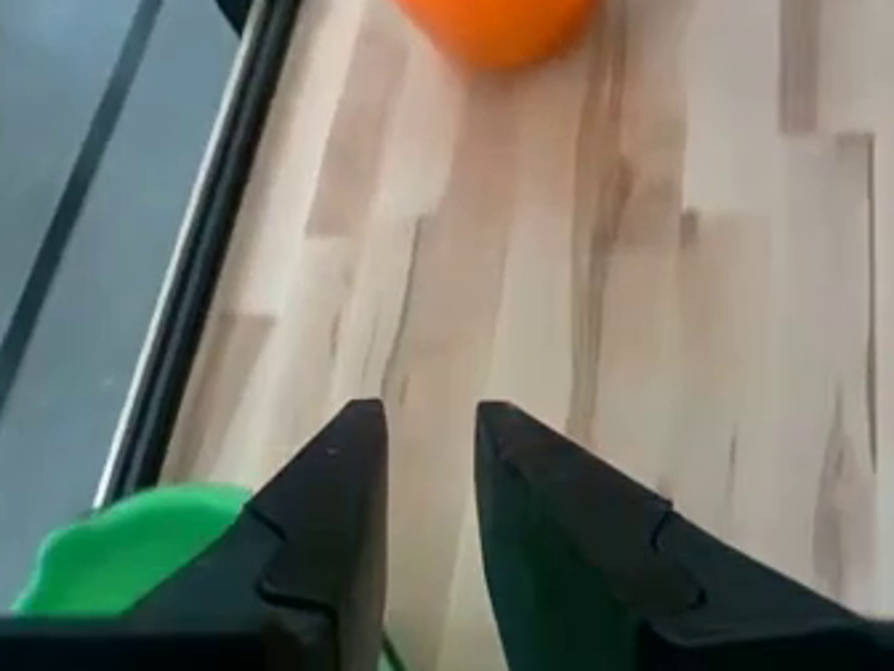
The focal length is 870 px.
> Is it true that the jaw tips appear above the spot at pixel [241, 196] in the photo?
No.
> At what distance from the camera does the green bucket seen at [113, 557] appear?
The camera sees the green bucket seen at [113, 557] at a depth of 34.0 cm.
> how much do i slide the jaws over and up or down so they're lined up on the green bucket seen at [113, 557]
Getting the TCP in line with the green bucket seen at [113, 557] takes 10.6 cm to the left and 16.1 cm down.
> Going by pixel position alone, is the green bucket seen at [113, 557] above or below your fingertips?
In the frame, the green bucket seen at [113, 557] is below the fingertips.
